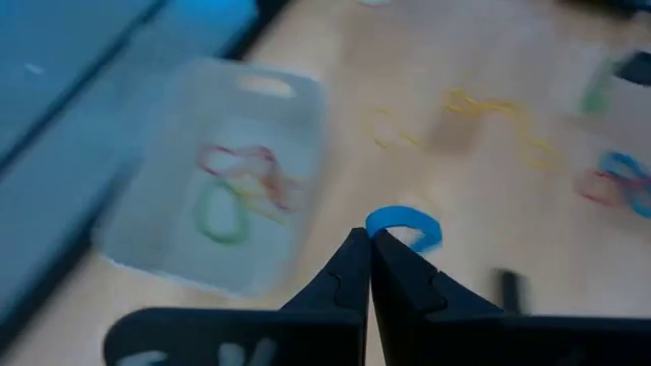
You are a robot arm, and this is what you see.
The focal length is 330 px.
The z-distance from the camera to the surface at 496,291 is 0.29 metres.
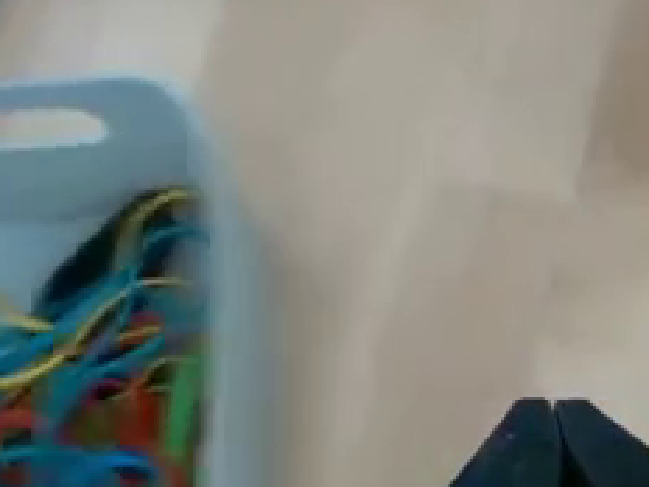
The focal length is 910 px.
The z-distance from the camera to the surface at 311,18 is 0.34 metres.
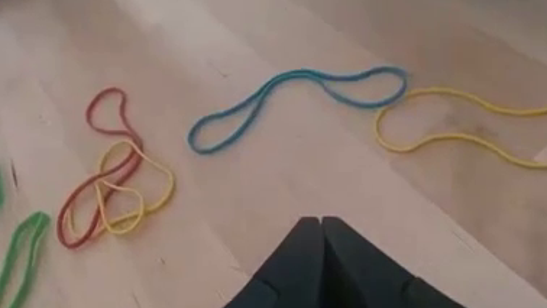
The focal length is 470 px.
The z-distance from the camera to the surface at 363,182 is 0.25 metres.
